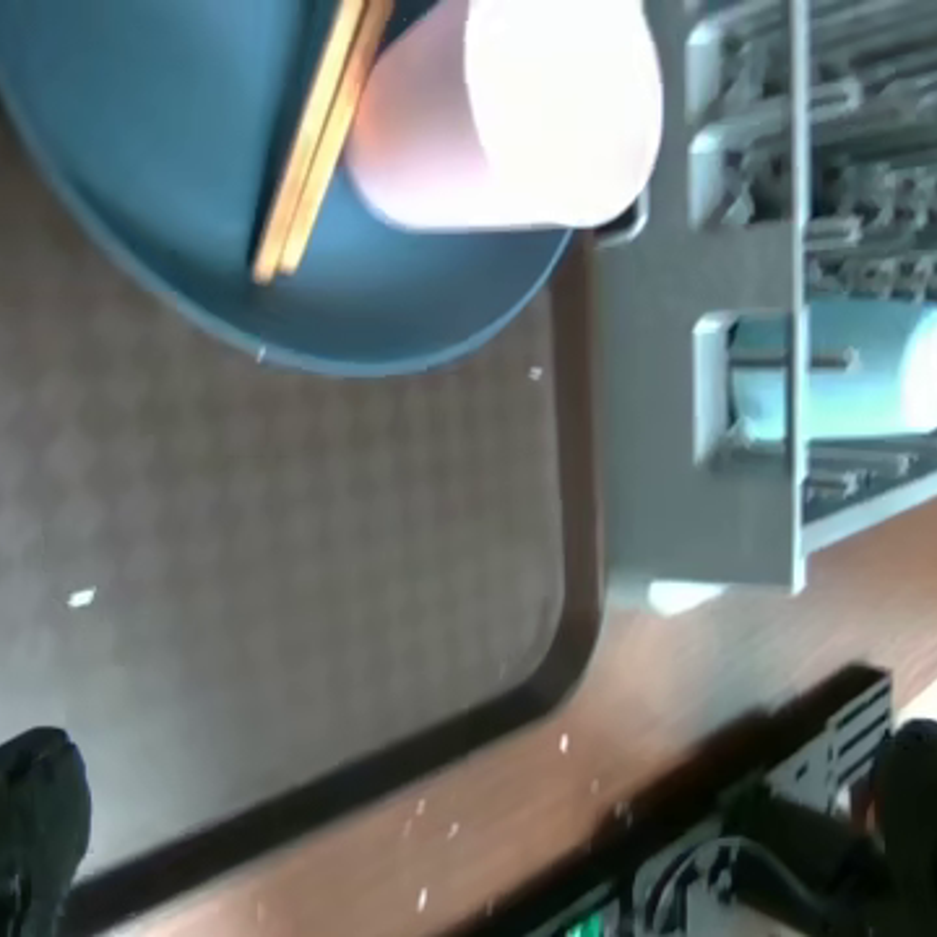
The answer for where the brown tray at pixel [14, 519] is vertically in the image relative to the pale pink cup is down.
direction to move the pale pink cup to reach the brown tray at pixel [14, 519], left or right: left
